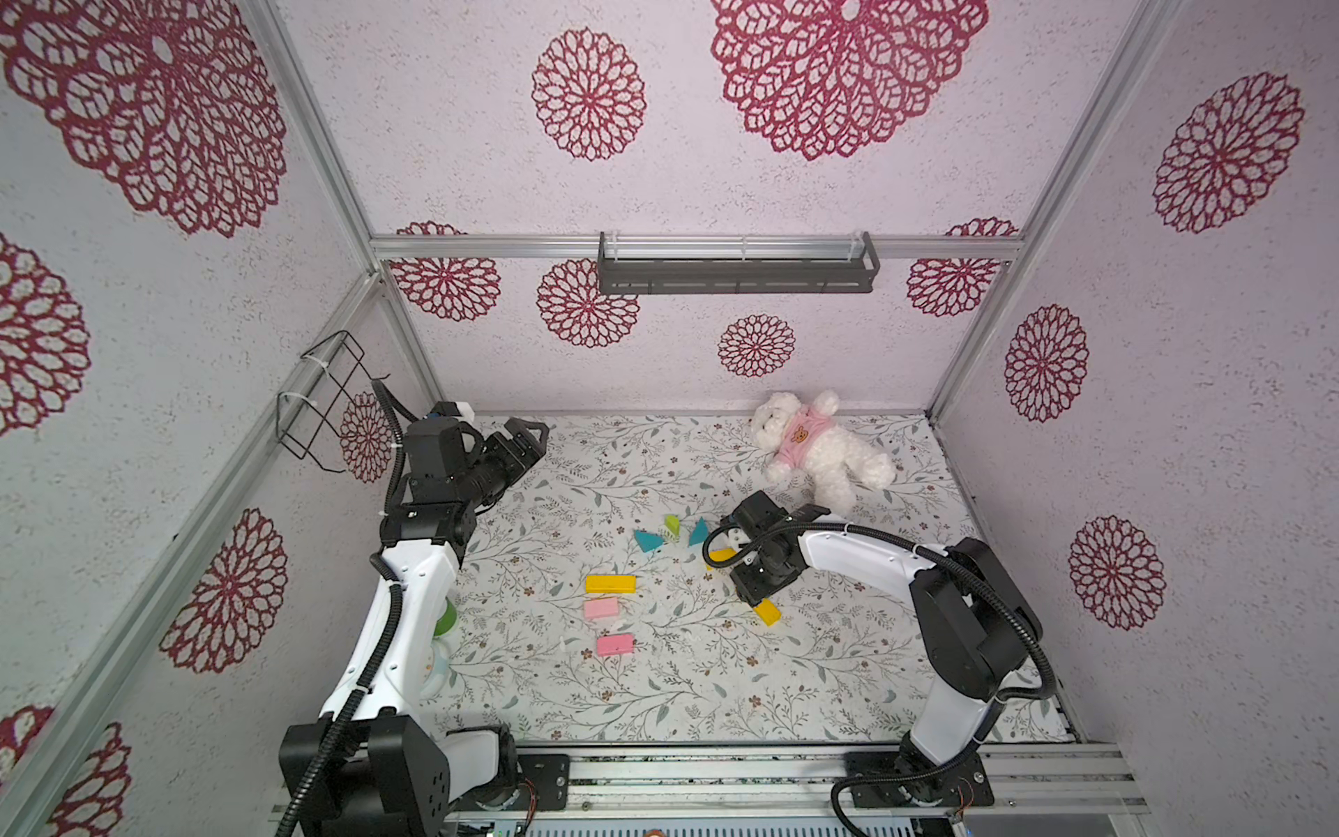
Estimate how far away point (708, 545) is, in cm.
83.4
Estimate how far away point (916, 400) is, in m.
1.26
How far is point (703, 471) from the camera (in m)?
1.14
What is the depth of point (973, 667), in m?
0.48
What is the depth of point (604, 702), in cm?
82.9
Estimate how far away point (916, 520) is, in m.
1.05
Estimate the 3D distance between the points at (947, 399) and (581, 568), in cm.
92.1
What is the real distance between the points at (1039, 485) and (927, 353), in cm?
36.5
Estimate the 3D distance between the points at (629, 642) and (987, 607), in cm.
54.9
